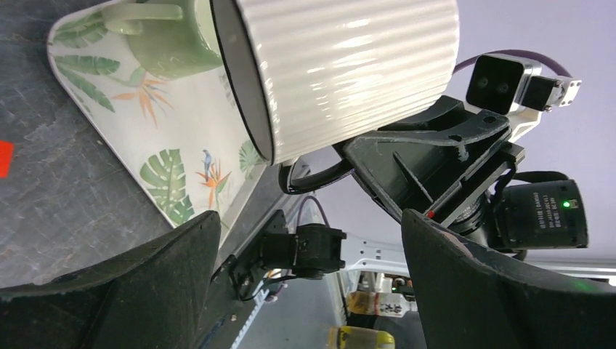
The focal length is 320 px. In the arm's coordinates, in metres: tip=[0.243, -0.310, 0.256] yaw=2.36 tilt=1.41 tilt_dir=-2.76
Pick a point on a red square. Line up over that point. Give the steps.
Red square: pixel (5, 145)
Going straight down, the gripper lands at: (13, 232)
Offset right in the picture ≈ -0.028 m
Offset up in the picture ≈ 0.057 m
Picture right, in the arm's axes = (cos(yaw), sin(yaw)) = (cos(2.36), sin(2.36)) = (-0.710, 0.704)
Picture up, in the arm's axes = (-sin(yaw), cos(yaw)) = (-0.704, -0.710)
Move = offset right × picture right + offset up × picture up = -0.028 × (-0.710, 0.704) + 0.057 × (-0.704, -0.710) = (-0.020, -0.060) m
Goal = tip + move = (0.243, -0.310) + (-0.020, -0.060) = (0.223, -0.370) m
Distance to move = √((-0.020)² + (-0.060)²) = 0.063 m
Lined up already (within 0.02 m)? 0.063 ≥ 0.02, so no
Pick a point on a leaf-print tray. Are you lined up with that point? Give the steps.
Leaf-print tray: pixel (168, 123)
Going straight down, the gripper lands at: (13, 232)
Offset right in the picture ≈ 0.123 m
Offset up in the picture ≈ 0.139 m
Picture right, in the arm's axes = (cos(yaw), sin(yaw)) = (cos(2.36), sin(2.36)) = (-0.710, 0.704)
Picture up, in the arm's axes = (-sin(yaw), cos(yaw)) = (-0.704, -0.710)
Move = offset right × picture right + offset up × picture up = 0.123 × (-0.710, 0.704) + 0.139 × (-0.704, -0.710) = (-0.185, -0.012) m
Goal = tip + move = (0.243, -0.310) + (-0.185, -0.012) = (0.058, -0.322) m
Distance to move = √((-0.185)² + (-0.012)²) = 0.185 m
Lined up (within 0.02 m)? 0.185 ≥ 0.02, so no
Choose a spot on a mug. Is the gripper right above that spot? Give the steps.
Mug: pixel (168, 29)
Going straight down, the gripper lands at: (13, 232)
Offset right in the picture ≈ 0.055 m
Offset up in the picture ≈ 0.203 m
Picture right, in the arm's axes = (cos(yaw), sin(yaw)) = (cos(2.36), sin(2.36)) = (-0.710, 0.704)
Picture up, in the arm's axes = (-sin(yaw), cos(yaw)) = (-0.704, -0.710)
Move = offset right × picture right + offset up × picture up = 0.055 × (-0.710, 0.704) + 0.203 × (-0.704, -0.710) = (-0.182, -0.105) m
Goal = tip + move = (0.243, -0.310) + (-0.182, -0.105) = (0.061, -0.415) m
Distance to move = √((-0.182)² + (-0.105)²) = 0.210 m
Lined up (within 0.02 m)? 0.210 ≥ 0.02, so no
